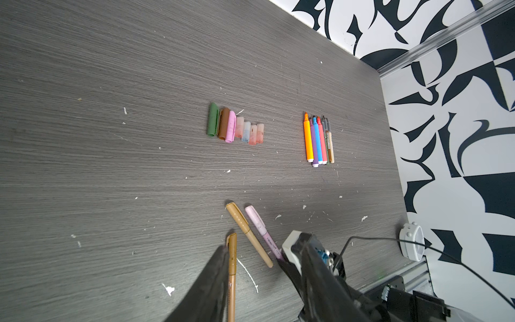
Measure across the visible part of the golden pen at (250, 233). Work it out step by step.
Physical size: about 13.7 cm
Edge pixels: (229, 203), (273, 265)
Size in pixels = sqrt((273 - 229)^2 + (265 - 203)^2) = 76 px
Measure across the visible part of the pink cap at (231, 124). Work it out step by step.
Physical size: about 5.8 cm
Edge pixels: (229, 142), (233, 111)
Size in pixels = sqrt((233 - 229)^2 + (142 - 111)^2) = 31 px
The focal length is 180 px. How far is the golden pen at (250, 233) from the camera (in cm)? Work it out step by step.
Depth = focal length * physical size / size in pixels = 180 * 13.7 / 76 = 32.4 cm
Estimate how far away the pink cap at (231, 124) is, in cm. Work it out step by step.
Depth = focal length * physical size / size in pixels = 180 * 5.8 / 31 = 33.7 cm
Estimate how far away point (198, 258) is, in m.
0.276
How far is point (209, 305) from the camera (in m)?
0.065
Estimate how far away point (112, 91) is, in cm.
26.2
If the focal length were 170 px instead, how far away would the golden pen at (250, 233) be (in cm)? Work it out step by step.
Depth = focal length * physical size / size in pixels = 170 * 13.7 / 76 = 30.6 cm
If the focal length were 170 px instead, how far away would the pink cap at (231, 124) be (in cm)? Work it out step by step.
Depth = focal length * physical size / size in pixels = 170 * 5.8 / 31 = 31.8 cm
